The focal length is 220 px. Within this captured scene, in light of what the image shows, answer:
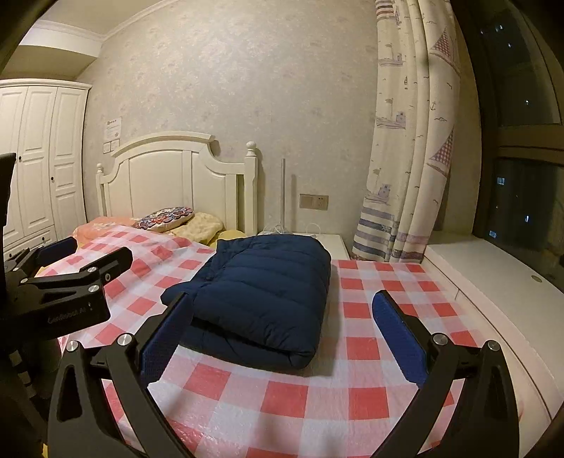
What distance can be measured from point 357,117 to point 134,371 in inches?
55.31

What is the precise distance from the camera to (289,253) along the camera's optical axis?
43.9 centimetres

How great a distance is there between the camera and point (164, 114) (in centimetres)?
125.6

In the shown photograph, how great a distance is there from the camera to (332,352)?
316mm

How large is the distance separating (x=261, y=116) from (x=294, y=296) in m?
1.219

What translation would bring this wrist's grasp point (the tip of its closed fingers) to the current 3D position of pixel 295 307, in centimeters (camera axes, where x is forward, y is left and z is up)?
(16.2, -1.6, -6.5)

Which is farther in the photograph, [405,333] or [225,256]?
[225,256]

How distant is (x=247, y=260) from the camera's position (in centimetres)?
39.5

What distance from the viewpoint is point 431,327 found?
1.119ft

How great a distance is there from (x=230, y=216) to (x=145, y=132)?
99.5cm

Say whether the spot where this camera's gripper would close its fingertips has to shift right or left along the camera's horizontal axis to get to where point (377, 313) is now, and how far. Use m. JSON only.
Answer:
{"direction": "right", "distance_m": 0.050}

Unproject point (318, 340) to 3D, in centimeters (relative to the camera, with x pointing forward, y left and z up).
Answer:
(26.6, -4.6, -14.4)

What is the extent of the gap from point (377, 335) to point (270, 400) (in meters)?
0.228

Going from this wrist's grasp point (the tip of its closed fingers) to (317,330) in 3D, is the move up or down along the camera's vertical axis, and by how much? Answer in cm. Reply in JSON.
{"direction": "down", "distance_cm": 9.7}

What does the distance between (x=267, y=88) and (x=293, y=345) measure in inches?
54.23

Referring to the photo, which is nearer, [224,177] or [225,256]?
[225,256]

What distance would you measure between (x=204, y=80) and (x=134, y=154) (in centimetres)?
77.2

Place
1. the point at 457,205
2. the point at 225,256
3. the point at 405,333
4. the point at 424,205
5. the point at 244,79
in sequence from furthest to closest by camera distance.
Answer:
the point at 244,79
the point at 457,205
the point at 424,205
the point at 225,256
the point at 405,333

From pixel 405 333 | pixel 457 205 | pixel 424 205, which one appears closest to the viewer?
pixel 405 333

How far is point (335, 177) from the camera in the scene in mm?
1262

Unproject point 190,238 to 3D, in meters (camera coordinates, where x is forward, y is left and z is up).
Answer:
(1.058, 0.483, -0.024)

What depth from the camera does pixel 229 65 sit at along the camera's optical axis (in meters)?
1.108

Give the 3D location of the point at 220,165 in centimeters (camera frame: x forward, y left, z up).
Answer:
(127.7, 39.1, 42.3)

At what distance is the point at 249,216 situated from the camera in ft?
4.399

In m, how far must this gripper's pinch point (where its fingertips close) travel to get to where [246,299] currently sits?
0.179

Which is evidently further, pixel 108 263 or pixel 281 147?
pixel 281 147

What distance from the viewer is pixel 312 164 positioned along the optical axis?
1.258 meters
